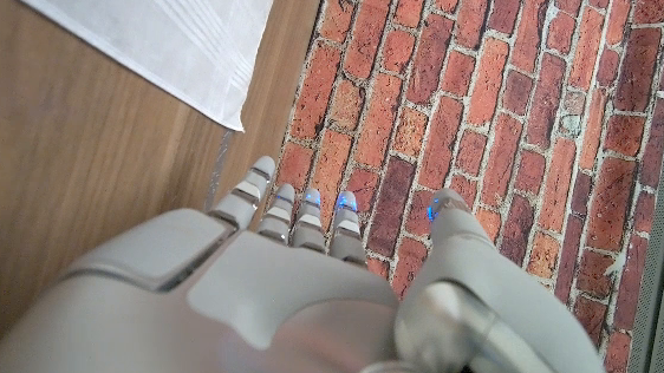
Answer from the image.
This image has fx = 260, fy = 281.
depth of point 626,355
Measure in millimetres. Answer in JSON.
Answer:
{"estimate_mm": 528}
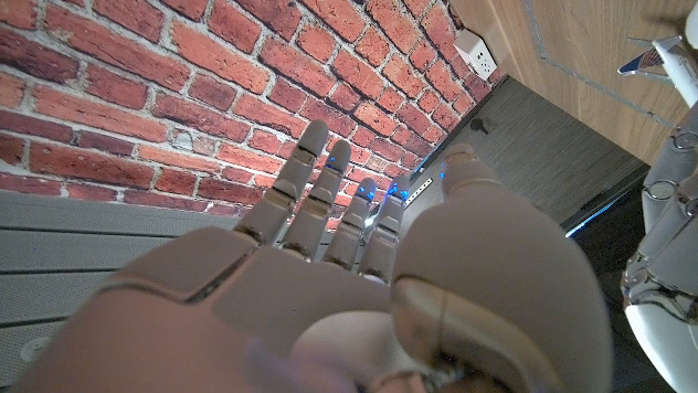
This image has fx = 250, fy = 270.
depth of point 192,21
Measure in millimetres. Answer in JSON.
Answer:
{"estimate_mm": 454}
